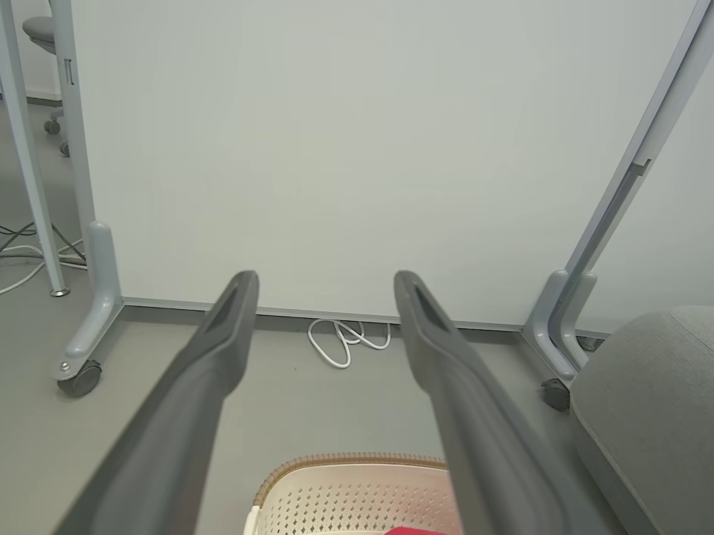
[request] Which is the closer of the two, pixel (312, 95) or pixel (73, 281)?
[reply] Pixel (312, 95).
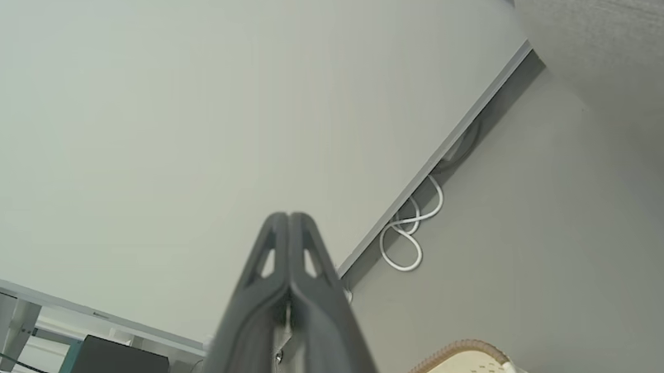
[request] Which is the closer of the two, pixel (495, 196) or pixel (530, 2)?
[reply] Pixel (530, 2).
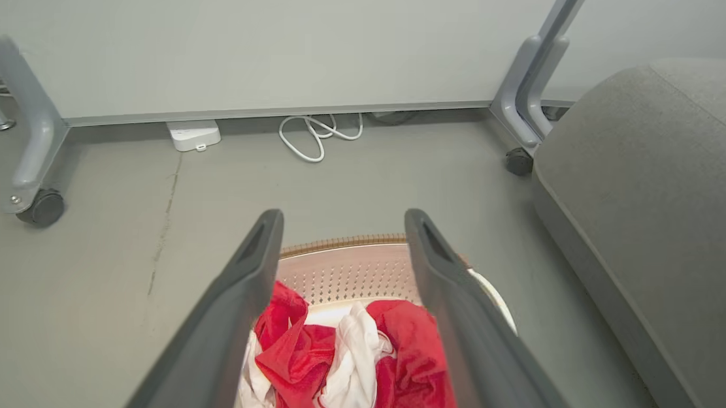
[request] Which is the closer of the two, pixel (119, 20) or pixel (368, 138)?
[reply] Pixel (119, 20).
